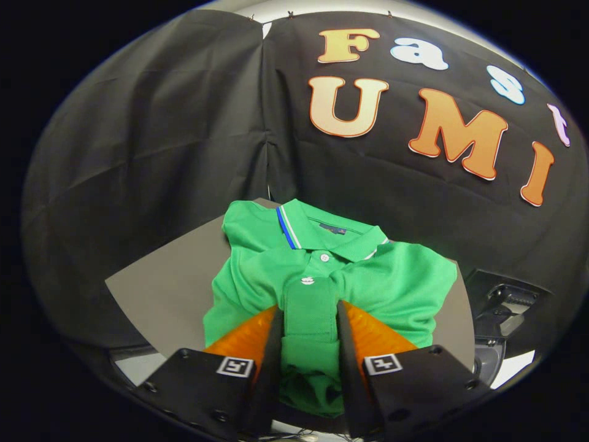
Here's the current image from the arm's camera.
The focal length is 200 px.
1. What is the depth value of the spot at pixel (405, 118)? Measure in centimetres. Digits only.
58.9
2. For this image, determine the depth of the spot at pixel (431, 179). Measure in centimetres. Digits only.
64.0
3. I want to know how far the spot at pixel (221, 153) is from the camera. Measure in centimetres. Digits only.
78.6
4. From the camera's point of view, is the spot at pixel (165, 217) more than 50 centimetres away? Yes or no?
yes
